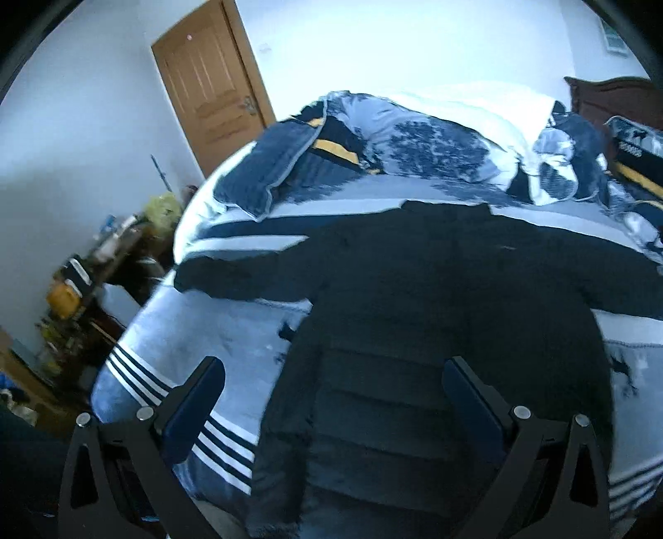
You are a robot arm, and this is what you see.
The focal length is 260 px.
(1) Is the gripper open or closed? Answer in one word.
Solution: Open
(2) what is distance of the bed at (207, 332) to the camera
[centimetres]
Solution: 48.7cm
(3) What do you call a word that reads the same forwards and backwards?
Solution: A palindrome
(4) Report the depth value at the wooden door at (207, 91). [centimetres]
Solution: 152.0cm
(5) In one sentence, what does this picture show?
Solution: A black padded jacket is spread out on a bed with blue, white and grey bedding, with a brown door and a cluttered area behind it and gripper fingers in the foreground.
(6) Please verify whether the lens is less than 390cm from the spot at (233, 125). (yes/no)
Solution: yes
